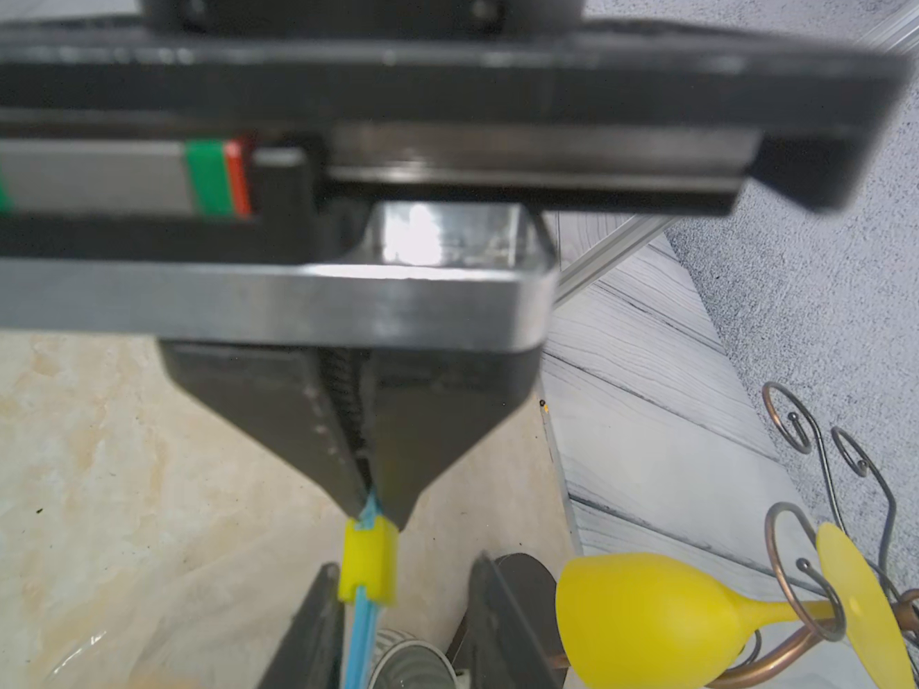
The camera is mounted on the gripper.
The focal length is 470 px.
Say the depth of the yellow slider near (367, 560). Give it in inches. Roughly is fine.
=> Around 4 inches
